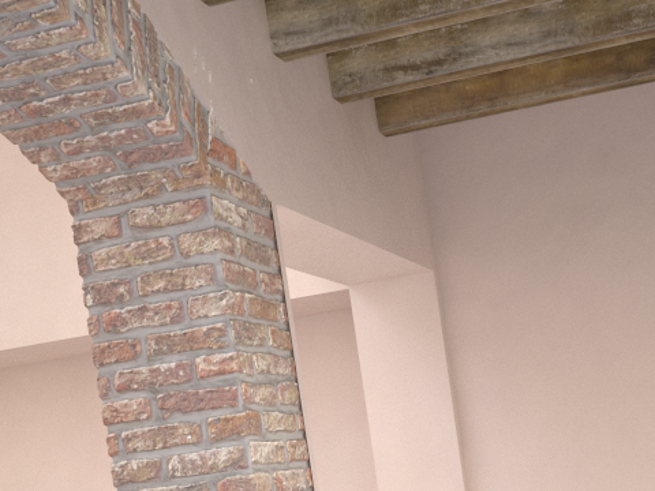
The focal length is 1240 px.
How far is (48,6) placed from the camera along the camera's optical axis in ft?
8.99

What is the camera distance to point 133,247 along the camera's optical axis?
10.9 ft

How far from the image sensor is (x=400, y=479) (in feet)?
17.5

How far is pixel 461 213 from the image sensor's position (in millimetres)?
5456

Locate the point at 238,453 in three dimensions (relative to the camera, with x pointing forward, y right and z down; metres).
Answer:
(3.17, -0.23, 0.52)

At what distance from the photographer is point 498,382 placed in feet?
17.4

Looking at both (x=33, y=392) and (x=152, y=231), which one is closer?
(x=152, y=231)

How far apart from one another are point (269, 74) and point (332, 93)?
0.60m

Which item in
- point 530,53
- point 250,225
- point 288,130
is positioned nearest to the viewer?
point 250,225

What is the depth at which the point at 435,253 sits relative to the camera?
5472 millimetres

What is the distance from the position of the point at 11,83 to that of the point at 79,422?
3962 millimetres

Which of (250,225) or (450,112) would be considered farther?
(450,112)

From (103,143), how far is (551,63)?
2099 mm

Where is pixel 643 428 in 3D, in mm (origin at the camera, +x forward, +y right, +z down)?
(5080, 1319, 744)

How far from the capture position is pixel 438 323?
5.35 meters

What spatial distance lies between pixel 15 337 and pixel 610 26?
328 cm

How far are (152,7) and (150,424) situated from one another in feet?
3.29

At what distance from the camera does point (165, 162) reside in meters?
3.27

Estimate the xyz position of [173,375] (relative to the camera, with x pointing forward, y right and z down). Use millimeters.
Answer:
(3252, -395, 335)

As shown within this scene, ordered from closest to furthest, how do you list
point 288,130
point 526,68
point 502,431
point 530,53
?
point 288,130, point 530,53, point 526,68, point 502,431

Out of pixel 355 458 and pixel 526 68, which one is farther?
pixel 355 458

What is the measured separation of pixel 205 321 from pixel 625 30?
177 cm

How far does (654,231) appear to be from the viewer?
5.17 metres
